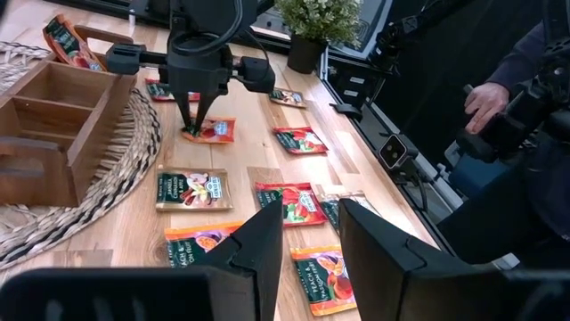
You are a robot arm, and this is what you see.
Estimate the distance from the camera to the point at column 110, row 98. ~11.8 inches
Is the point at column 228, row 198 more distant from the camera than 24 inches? no
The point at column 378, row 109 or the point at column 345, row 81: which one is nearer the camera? the point at column 345, row 81
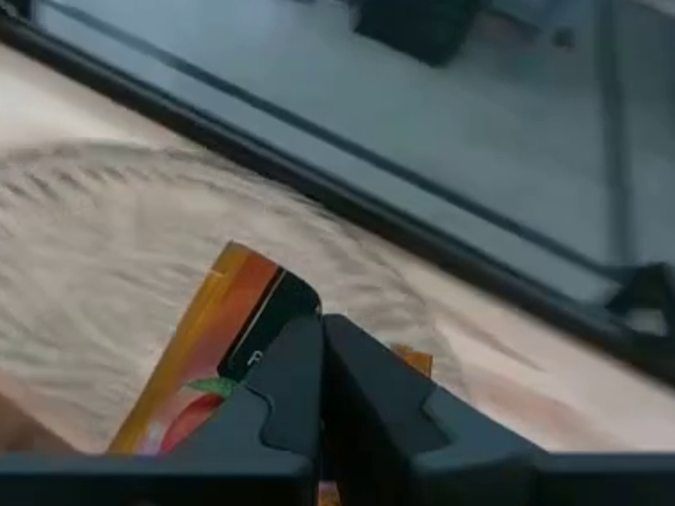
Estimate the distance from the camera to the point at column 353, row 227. ~17.1 inches
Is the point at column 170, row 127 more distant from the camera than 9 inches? yes
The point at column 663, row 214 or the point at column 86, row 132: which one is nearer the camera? the point at column 86, row 132
